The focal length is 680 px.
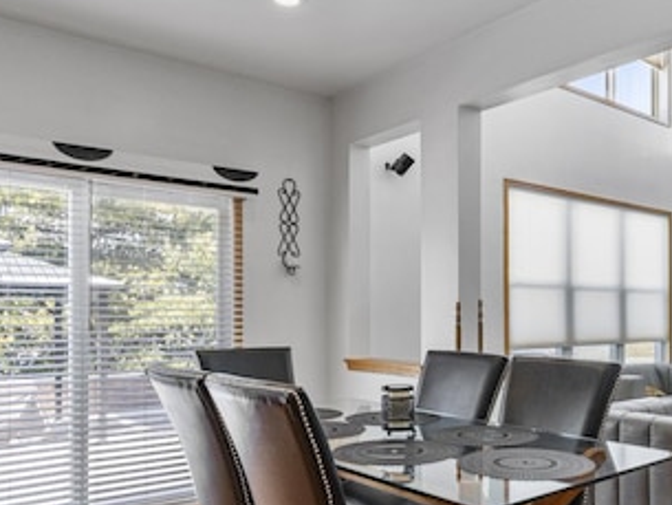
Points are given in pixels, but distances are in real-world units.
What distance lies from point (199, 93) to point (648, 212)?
3955 mm

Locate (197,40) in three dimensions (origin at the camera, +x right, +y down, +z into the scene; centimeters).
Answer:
(-70, -109, 391)

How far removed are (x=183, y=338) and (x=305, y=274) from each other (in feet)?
2.93

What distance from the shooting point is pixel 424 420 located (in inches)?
103

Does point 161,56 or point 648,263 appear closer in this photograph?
point 161,56

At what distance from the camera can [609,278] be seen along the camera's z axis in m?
5.45

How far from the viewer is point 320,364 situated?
14.9 ft

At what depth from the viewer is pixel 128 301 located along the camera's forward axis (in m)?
3.95

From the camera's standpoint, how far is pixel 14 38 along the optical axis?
3.79 m

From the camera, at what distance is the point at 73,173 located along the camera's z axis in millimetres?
3826

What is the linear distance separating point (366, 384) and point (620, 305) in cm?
266

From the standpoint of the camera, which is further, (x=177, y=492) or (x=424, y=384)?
(x=177, y=492)

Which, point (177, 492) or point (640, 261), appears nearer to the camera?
point (177, 492)

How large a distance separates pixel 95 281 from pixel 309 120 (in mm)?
1712

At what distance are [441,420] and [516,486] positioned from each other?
3.34 ft

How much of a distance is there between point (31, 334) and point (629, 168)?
4.66 m

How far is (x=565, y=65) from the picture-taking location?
3063 mm

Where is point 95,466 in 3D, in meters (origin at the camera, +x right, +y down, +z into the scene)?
(-1.26, 1.16, 3.76)

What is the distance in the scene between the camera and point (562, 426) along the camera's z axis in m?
2.30

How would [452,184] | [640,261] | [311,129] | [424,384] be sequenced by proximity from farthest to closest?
[640,261] → [311,129] → [452,184] → [424,384]

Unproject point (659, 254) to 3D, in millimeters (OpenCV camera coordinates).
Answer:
(3014, 15, 5943)

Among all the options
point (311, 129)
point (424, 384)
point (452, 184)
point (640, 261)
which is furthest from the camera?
point (640, 261)

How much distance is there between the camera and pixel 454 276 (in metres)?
3.60
